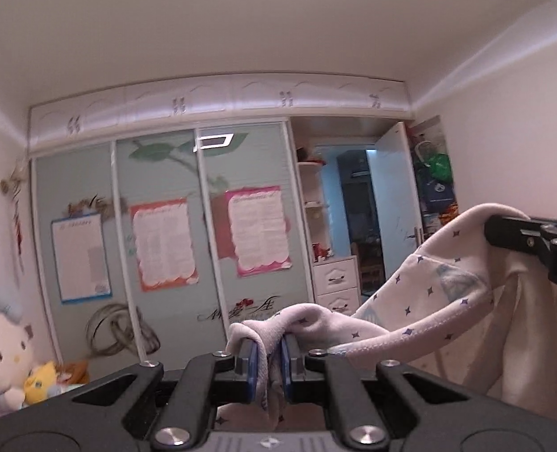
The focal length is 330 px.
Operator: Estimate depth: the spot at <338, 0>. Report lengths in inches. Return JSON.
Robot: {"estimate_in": 69.8}
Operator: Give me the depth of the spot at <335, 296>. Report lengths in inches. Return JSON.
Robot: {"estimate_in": 101.8}
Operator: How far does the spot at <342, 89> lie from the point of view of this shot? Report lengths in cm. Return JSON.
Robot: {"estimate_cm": 275.1}
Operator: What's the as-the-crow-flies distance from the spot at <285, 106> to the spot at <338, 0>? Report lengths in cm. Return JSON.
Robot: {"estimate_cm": 102.3}
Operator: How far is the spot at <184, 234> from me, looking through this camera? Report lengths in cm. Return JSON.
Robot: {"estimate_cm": 234.9}
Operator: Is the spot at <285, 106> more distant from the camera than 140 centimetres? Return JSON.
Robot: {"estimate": true}
